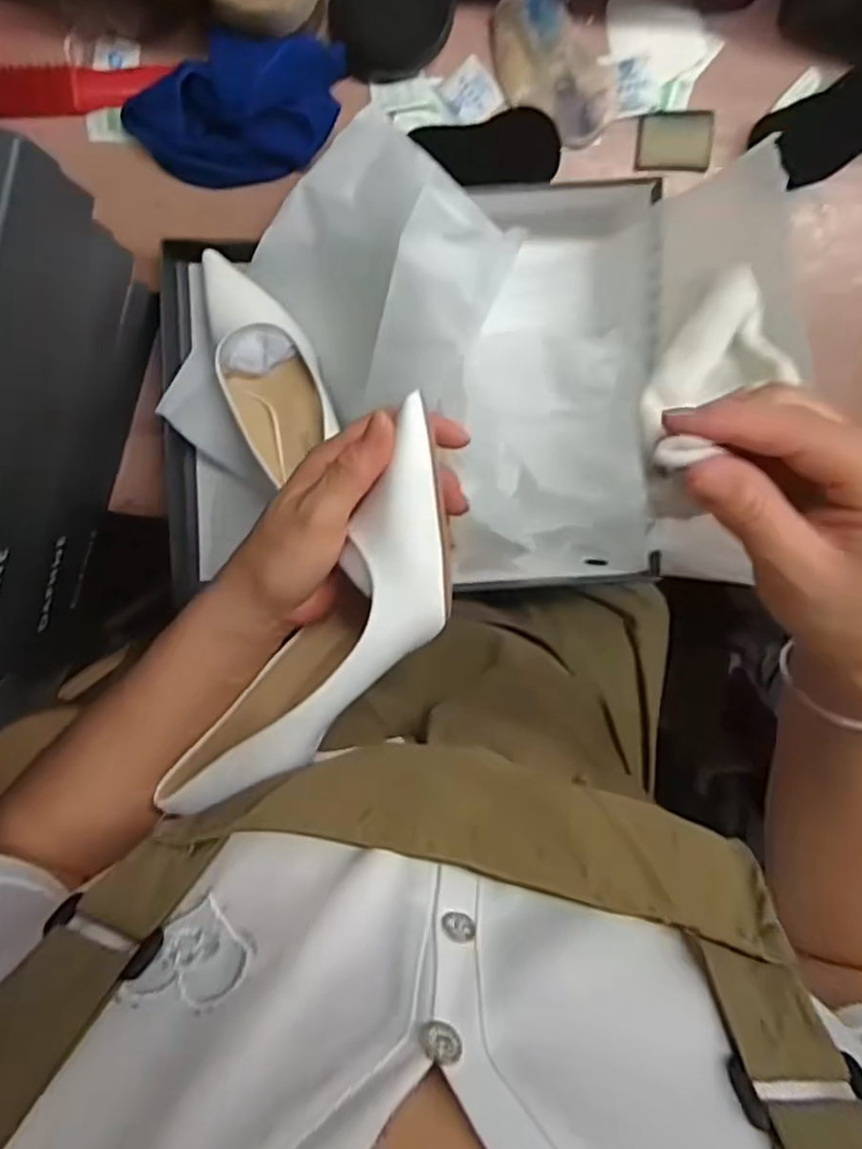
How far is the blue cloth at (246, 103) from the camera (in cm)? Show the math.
Edges: (120, 111), (339, 111)
Physical size across the view ≈ 16.9 cm
Apparent size = 339 − 120 = 219 px
Focal length ≈ 680 px
Distance from the camera = focal length × physical size ÷ apparent size = 680 × 16.9 ÷ 219 = 52.5 cm
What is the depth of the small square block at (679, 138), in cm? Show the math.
Edges: (636, 142), (713, 142)
Physical size across the view ≈ 6.2 cm
Apparent size = 713 − 636 = 77 px
Distance from the camera = focal length × physical size ÷ apparent size = 680 × 6.2 ÷ 77 = 54.8 cm
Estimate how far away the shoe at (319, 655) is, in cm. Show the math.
Edges: (424, 410), (164, 815)
Physical size across the view ≈ 23.8 cm
Apparent size = √((424 − 164)² + (815 − 410)²) = 481 px
Distance from the camera = focal length × physical size ÷ apparent size = 680 × 23.8 ÷ 481 = 33.6 cm
